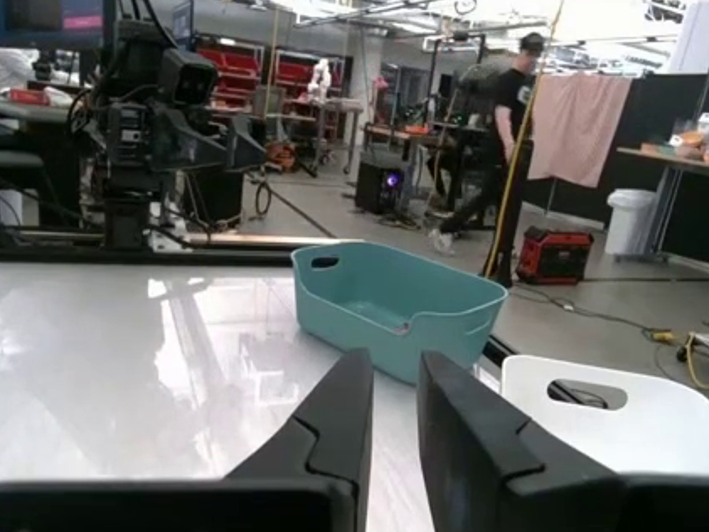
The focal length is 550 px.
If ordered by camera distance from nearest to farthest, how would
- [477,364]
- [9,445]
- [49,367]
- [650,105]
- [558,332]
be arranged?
[9,445] < [49,367] < [477,364] < [558,332] < [650,105]

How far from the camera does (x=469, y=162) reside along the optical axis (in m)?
3.791

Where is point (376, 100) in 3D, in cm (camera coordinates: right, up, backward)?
(18.3, 141.3, -466.9)

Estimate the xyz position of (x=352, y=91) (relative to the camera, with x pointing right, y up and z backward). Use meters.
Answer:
(-0.019, 1.563, -4.909)

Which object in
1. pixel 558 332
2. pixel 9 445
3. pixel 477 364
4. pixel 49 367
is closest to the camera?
pixel 9 445

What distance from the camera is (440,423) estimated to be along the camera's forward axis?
8.2 centimetres

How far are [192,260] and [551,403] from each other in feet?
1.693

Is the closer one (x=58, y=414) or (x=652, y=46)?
(x=58, y=414)

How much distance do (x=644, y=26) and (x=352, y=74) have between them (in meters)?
2.383

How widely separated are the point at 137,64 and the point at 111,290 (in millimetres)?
260

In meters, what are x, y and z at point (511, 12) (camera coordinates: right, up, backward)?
(1.347, 2.184, -4.747)

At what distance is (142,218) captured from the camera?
2.367 ft

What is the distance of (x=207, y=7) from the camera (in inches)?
177.47

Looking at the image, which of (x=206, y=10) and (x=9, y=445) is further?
(x=206, y=10)

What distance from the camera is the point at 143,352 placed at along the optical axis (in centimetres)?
51.6

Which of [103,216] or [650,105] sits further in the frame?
[650,105]

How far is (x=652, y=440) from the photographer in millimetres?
447

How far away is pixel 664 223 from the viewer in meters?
3.938

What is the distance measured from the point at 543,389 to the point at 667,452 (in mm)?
107

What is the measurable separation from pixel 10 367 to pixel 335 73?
187.75 inches

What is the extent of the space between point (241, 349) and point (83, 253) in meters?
0.299

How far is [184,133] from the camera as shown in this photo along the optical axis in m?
0.558

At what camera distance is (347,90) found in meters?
4.907
